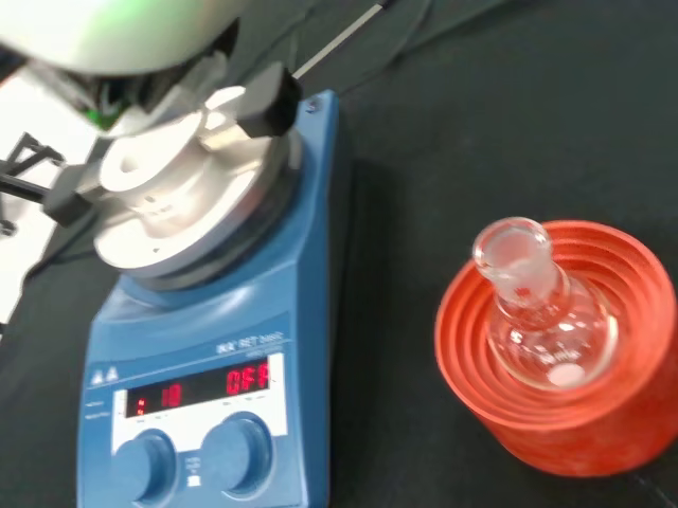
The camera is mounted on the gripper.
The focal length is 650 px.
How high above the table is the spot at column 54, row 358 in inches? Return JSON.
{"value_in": 0.0}

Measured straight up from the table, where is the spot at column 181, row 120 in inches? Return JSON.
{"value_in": 4.6}

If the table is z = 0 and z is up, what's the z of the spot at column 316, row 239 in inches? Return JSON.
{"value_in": 2.0}

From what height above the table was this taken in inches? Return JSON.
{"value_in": 10.7}

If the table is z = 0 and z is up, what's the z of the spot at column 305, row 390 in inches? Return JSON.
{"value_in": 1.6}

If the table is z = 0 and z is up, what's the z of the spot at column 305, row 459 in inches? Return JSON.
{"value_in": 1.3}

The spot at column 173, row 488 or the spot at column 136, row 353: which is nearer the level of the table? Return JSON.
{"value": "spot at column 173, row 488"}

